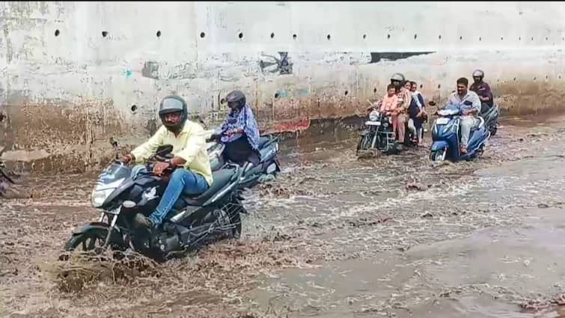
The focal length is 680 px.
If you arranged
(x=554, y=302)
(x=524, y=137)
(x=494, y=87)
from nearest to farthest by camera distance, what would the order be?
(x=554, y=302)
(x=524, y=137)
(x=494, y=87)

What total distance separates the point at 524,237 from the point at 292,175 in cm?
391

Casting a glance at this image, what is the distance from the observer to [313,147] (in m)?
12.4

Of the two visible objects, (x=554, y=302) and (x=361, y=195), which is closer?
(x=554, y=302)

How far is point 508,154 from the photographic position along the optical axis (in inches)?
453

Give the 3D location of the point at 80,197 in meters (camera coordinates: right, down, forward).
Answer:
(-2.52, 0.49, 8.43)

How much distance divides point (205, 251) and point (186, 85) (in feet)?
17.6

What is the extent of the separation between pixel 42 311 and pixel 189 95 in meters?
6.64

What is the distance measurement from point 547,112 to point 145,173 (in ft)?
49.7

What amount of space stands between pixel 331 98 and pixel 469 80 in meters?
4.44

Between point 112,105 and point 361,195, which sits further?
point 112,105

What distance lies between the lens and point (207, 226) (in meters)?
6.00

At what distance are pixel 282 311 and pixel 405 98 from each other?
23.1 feet

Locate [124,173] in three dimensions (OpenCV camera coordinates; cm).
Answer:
(-124, 11, 530)

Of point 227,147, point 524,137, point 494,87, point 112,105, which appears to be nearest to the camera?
point 227,147

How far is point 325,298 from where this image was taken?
4.95 meters

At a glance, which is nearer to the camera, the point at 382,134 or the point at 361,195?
the point at 361,195

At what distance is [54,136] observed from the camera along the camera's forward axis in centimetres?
959

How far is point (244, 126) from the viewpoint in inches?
322

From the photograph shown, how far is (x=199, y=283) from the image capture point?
5297 millimetres

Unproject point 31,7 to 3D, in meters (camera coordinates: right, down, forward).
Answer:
(-3.45, -2.08, 9.30)

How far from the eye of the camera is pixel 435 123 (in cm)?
1036

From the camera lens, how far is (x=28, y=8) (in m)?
9.29
